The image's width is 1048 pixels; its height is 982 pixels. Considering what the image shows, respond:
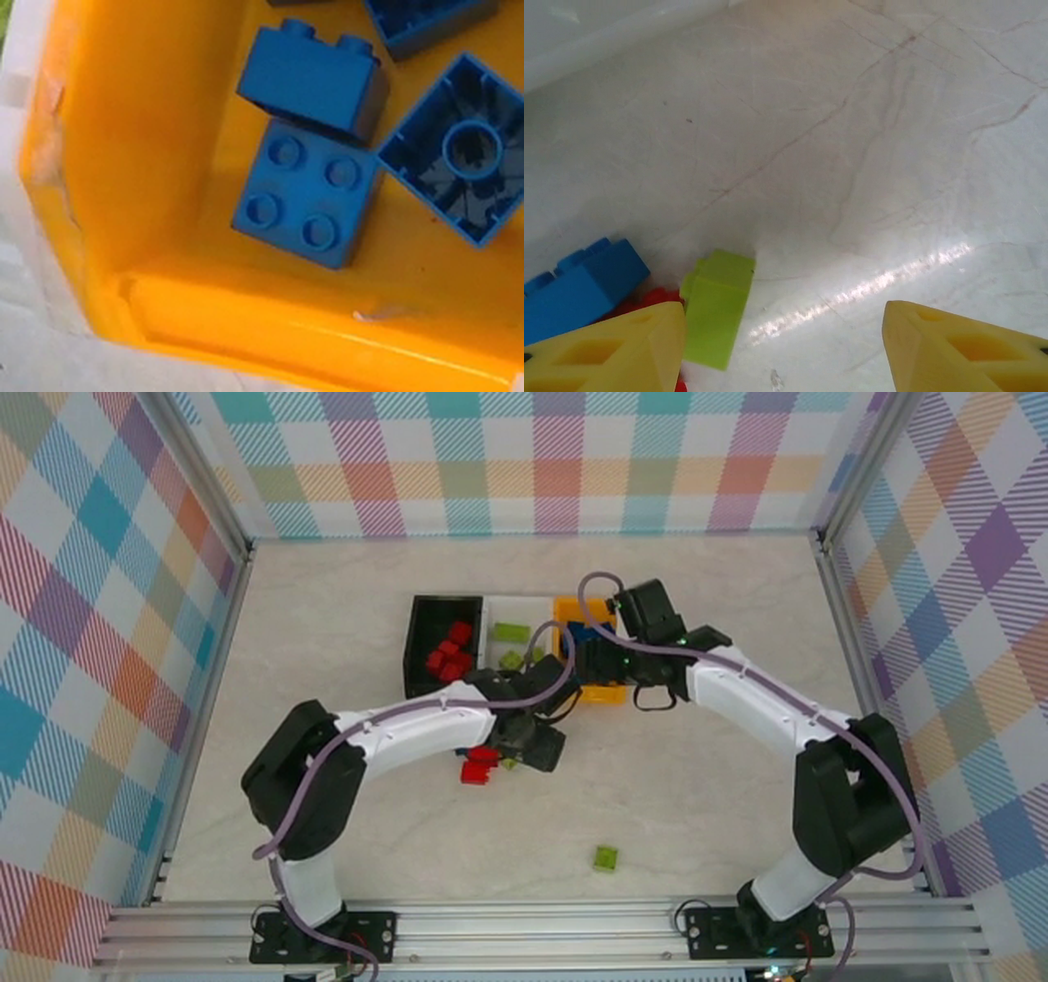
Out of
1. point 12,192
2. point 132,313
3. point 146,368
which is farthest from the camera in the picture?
point 146,368

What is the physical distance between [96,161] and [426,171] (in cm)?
7.7

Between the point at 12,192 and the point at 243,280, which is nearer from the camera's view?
the point at 12,192

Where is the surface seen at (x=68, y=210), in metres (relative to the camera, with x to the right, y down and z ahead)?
(-0.042, 0.003, 0.168)

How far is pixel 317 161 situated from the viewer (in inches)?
7.71

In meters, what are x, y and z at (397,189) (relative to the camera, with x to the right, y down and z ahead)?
(0.038, -0.002, 0.211)

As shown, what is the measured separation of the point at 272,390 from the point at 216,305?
52mm

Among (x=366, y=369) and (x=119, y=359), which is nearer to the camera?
(x=366, y=369)

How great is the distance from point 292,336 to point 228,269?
40mm

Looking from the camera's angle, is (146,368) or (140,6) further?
(146,368)

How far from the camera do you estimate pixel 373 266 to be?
0.211 m

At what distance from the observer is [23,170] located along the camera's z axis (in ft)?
0.524

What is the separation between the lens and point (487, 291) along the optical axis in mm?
201

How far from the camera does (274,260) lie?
0.712ft

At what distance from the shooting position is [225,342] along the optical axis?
18.1 centimetres

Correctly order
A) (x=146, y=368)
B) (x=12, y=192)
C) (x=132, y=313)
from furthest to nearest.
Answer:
1. (x=146, y=368)
2. (x=132, y=313)
3. (x=12, y=192)

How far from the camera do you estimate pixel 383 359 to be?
0.166m

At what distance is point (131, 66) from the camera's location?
17.7 cm

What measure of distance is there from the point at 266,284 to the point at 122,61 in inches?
2.58

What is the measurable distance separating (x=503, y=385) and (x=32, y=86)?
11.5cm

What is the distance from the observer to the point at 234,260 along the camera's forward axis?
0.719 feet

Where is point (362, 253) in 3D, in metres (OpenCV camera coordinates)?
(0.028, 0.016, 0.213)

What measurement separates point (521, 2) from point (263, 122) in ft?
0.262
